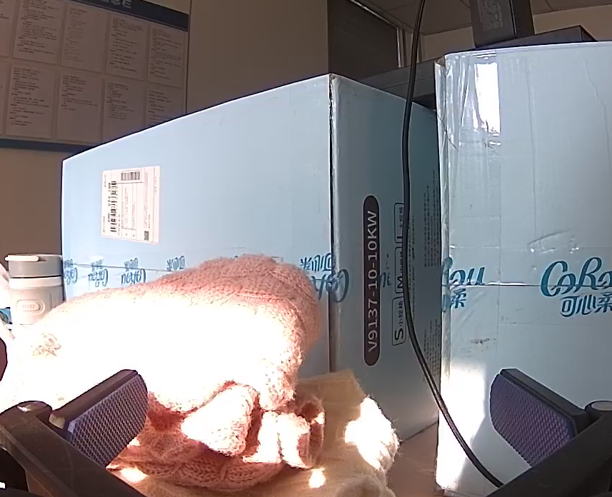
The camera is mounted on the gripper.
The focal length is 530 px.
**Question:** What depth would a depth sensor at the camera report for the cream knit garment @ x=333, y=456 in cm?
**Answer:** Approximately 23.7 cm.

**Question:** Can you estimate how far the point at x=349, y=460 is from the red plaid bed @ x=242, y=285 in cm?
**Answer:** I can't spot any red plaid bed.

